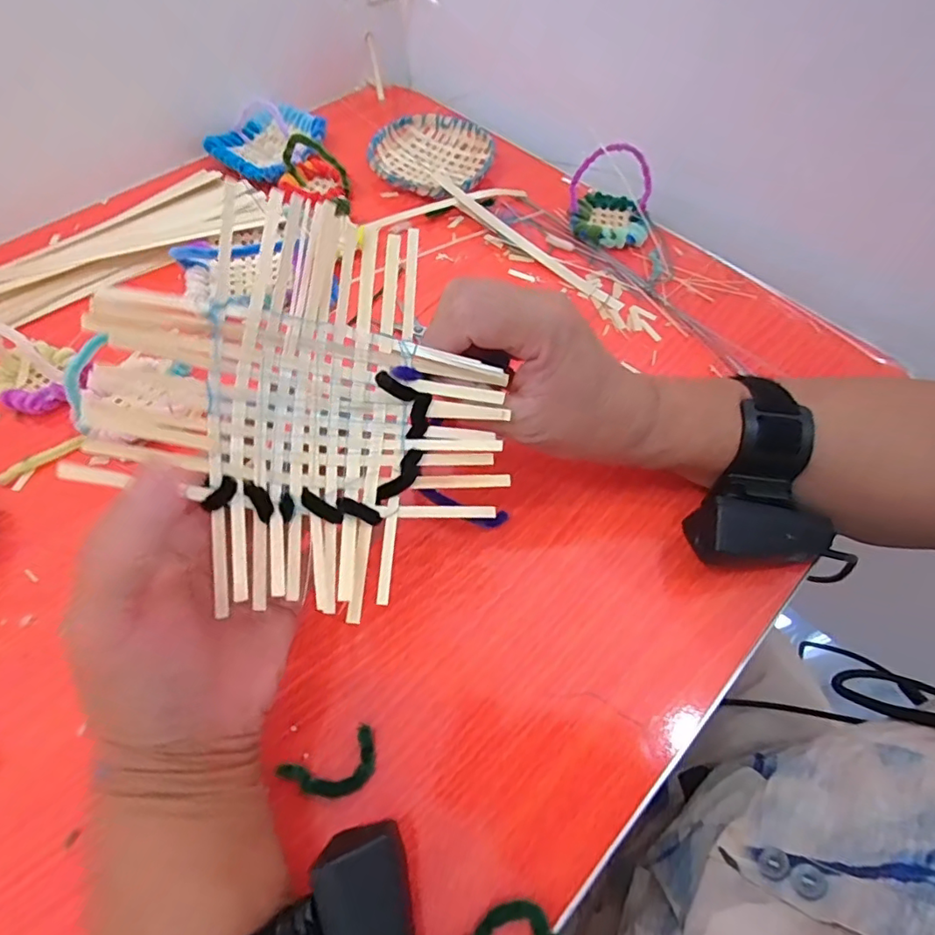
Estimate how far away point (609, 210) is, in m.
0.406
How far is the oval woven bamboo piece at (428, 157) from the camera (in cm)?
48.9
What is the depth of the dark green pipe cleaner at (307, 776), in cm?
24.8
